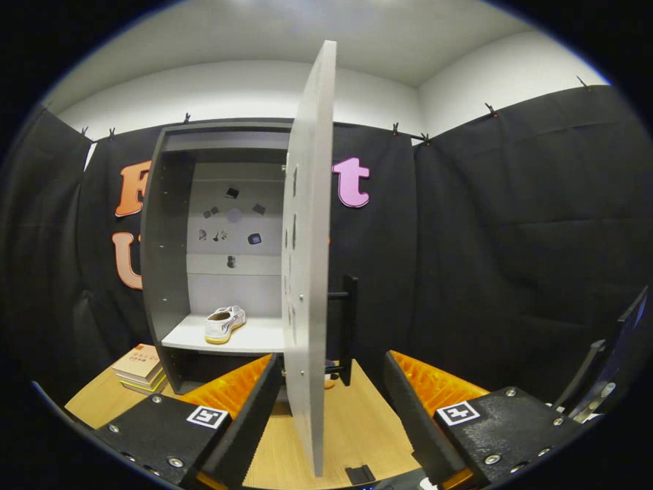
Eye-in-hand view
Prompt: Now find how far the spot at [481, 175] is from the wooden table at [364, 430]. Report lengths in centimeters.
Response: About 118.4 cm

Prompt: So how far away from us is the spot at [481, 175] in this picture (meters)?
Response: About 0.857 m

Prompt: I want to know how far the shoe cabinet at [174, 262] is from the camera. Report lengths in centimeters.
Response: About 62.6 cm

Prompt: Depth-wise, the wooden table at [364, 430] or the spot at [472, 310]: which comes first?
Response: The wooden table at [364, 430]

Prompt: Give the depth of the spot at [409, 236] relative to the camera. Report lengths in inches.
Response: About 45.2 in

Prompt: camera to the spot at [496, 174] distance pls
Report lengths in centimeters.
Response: About 78.6 cm

